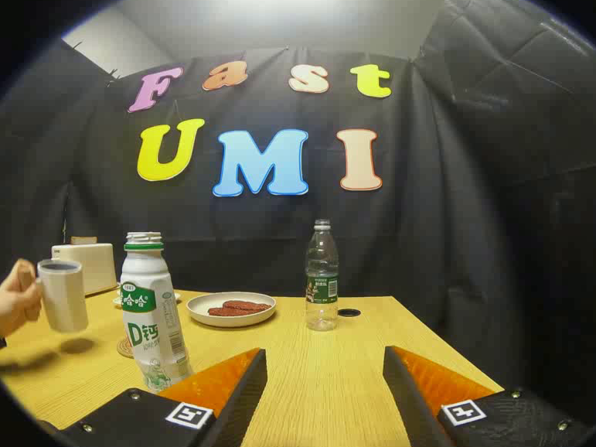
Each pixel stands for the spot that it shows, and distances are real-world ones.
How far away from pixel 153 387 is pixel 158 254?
15.1 centimetres

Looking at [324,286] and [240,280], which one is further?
[240,280]

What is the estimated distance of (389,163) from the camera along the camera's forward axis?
0.882 meters

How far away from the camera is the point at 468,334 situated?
0.561 m

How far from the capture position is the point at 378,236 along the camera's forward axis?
869mm

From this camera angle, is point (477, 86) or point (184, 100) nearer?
point (477, 86)

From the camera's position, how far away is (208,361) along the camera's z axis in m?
0.286

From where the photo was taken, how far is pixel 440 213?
785mm

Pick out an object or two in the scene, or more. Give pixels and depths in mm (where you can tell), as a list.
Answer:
- round coaster (123, 347): 274 mm
- plate (232, 308): 514 mm
- clear water bottle (321, 276)
- pale toaster-looking box (85, 266)
- yellow wood-grain worktop (321, 397): 199 mm
- small dark cap (349, 312): 532 mm

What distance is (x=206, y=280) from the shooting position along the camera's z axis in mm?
905

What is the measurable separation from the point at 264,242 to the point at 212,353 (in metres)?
0.606

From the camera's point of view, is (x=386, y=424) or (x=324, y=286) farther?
(x=324, y=286)

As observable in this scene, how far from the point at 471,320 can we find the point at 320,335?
0.513m

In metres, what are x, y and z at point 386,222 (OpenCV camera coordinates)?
(0.316, -0.010, 0.870)

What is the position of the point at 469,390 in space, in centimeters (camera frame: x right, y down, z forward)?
(7.3, 8.1, 6.7)

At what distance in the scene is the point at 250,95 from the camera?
0.974 metres

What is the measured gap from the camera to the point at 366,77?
94.1cm

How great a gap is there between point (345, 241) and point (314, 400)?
2.360 ft
